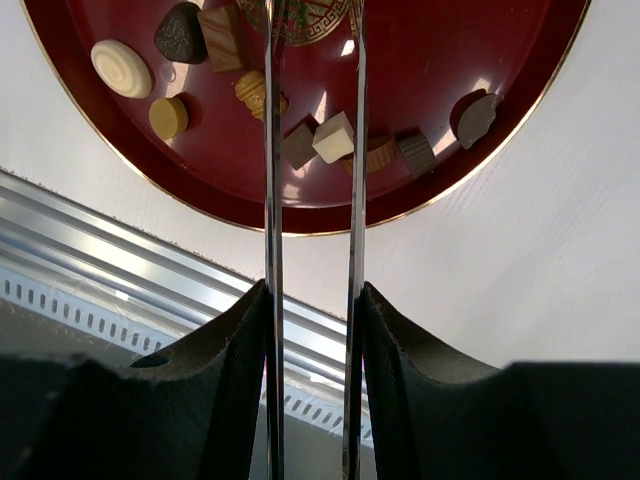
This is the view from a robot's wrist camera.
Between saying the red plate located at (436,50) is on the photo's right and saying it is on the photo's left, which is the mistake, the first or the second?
the second
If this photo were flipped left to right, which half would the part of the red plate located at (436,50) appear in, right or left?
left
